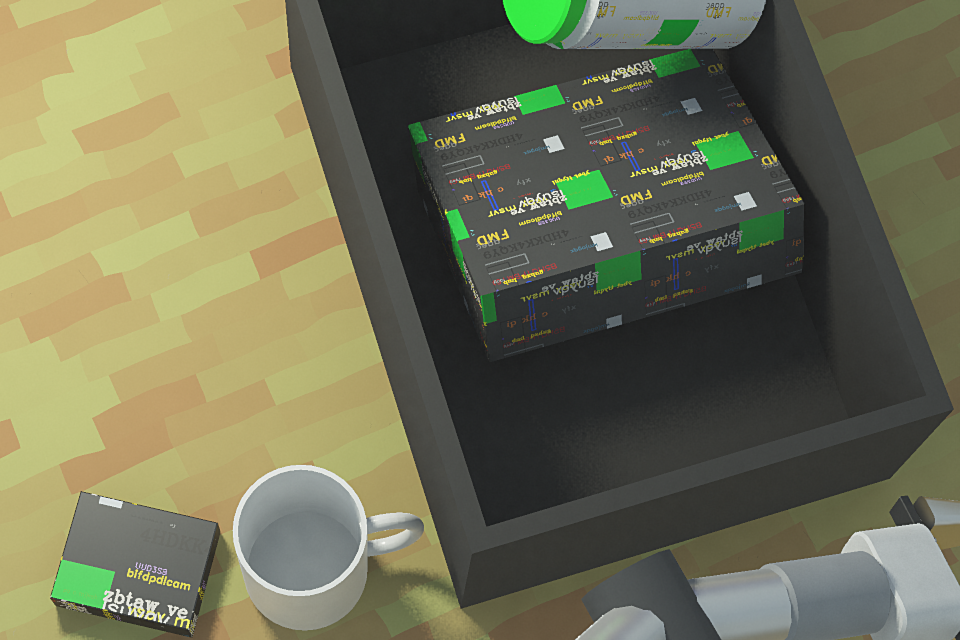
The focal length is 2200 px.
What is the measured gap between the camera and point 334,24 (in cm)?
146.7

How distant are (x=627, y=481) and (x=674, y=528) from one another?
0.238ft

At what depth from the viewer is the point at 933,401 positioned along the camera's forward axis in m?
1.305

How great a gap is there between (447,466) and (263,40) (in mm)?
409

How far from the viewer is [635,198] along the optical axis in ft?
4.591

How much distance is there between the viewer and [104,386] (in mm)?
1460

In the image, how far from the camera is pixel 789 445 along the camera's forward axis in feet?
4.241

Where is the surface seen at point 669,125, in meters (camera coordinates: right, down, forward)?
(0.124, -0.128, 1.442)

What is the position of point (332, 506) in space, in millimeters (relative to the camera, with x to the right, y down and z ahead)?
(-94, 119, 1404)

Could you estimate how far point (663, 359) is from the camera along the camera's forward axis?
4.860 ft

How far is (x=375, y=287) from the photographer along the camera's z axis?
1.383 m

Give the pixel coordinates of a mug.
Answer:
[310, 545]

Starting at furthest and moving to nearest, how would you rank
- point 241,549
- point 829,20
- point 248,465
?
point 829,20 → point 248,465 → point 241,549

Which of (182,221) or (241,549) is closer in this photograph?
(241,549)

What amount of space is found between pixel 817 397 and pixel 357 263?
321 mm

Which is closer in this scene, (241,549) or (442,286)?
(241,549)

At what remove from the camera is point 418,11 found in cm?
148.8

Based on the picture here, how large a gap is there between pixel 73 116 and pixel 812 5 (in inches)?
20.79
